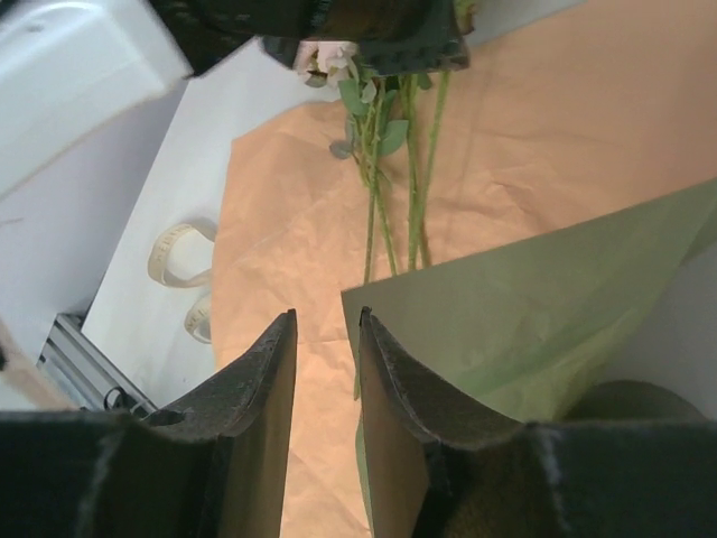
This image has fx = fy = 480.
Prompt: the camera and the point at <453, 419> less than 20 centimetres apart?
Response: Yes.

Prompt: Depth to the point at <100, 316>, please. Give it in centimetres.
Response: About 66.5 centimetres.

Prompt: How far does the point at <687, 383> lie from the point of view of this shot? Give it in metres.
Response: About 0.339 metres.

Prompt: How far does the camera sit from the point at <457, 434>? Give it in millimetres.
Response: About 66 millimetres.

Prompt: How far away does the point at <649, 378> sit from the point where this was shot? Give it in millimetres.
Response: About 350 millimetres.

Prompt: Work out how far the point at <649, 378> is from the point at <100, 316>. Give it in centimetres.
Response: About 65.3 centimetres.

